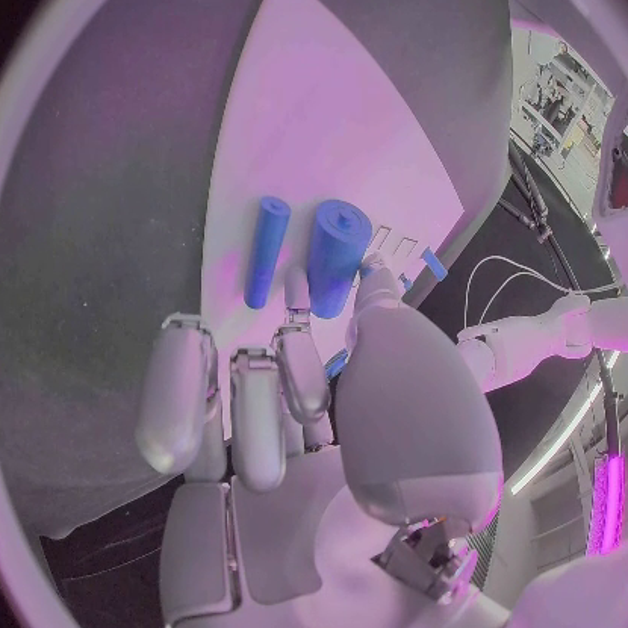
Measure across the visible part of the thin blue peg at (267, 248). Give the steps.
Actual size ≈ 4.9 cm
Endpoints: (257, 307), (276, 198)
Apparent size = √((276 − 257)² + (307 − 198)²) = 111 px
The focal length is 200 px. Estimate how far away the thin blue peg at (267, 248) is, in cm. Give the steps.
Depth = focal length × actual size ÷ apparent size = 200 × 4.9 ÷ 111 = 8.8 cm
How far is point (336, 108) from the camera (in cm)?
7.2
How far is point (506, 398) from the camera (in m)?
0.752
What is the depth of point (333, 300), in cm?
13.1
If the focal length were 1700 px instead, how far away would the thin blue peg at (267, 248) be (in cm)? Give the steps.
Depth = focal length × actual size ÷ apparent size = 1700 × 4.9 ÷ 111 = 75.0 cm
